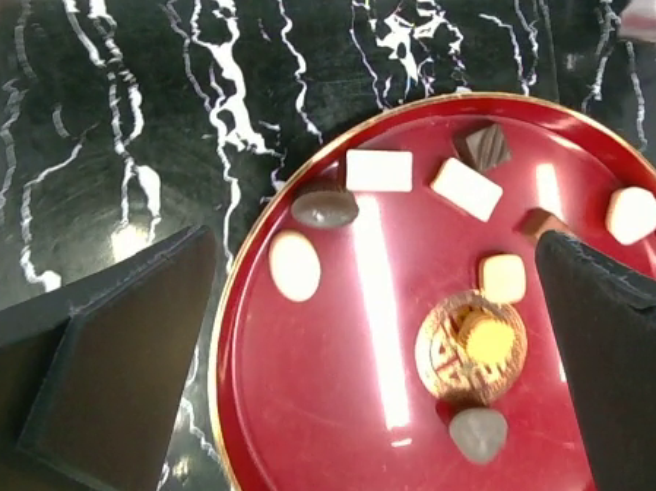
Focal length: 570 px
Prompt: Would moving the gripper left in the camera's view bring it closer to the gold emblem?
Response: no

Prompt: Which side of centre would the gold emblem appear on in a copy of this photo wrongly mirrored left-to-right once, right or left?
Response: left

